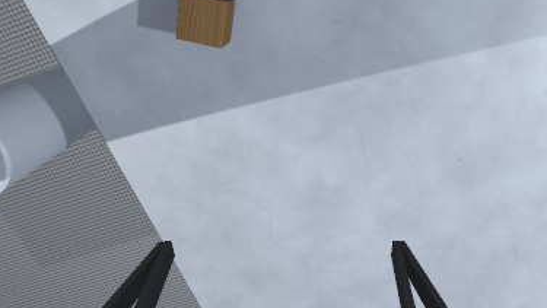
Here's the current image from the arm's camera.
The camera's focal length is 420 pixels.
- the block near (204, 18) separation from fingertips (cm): 24
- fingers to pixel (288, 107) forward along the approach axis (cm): 25
